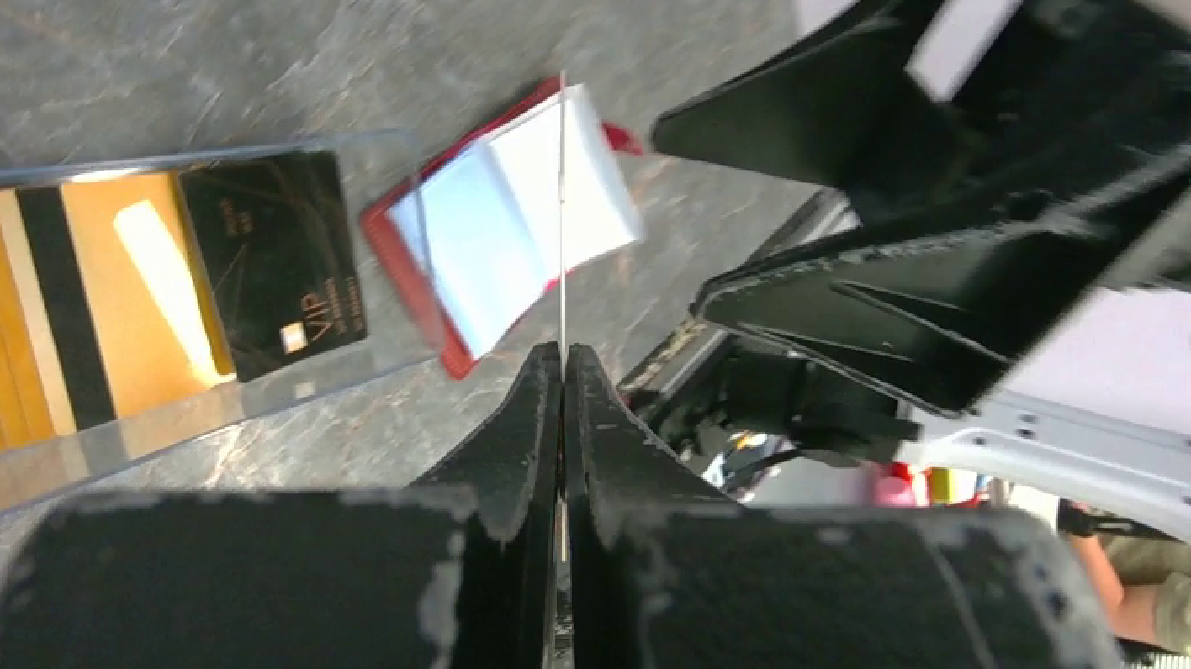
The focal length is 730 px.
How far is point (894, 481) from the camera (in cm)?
83.6
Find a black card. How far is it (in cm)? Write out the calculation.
Location: (266, 210)
Opposite edges: (255, 160), (302, 358)
Size in the image = sqrt((302 - 255)**2 + (358 - 160)**2) = 204 px
Actual size ~ 8.4 cm
Distance from the camera = focal length * actual size / size in the image = 730 * 8.4 / 204 = 30.1 cm
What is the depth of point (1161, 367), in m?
0.659
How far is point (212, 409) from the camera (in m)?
0.296
